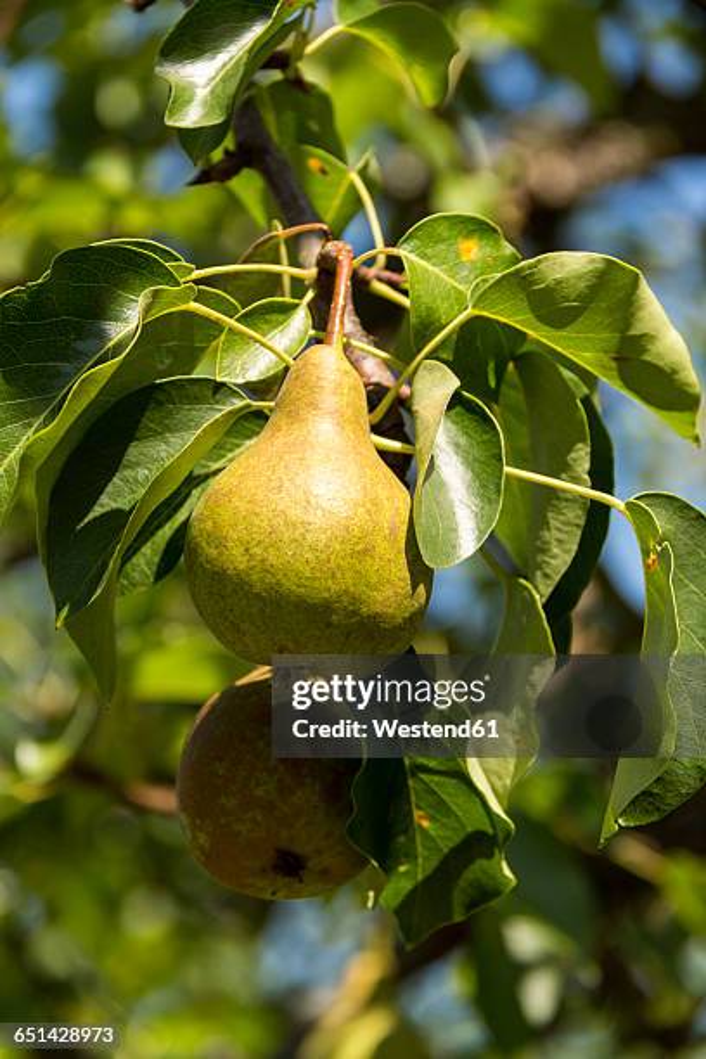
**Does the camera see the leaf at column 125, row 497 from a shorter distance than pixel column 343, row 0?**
Yep

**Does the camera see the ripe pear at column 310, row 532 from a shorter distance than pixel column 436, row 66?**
Yep

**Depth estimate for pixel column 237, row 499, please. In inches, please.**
Approx. 26.1 in

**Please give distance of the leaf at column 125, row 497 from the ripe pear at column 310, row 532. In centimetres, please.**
Approx. 7.0 cm

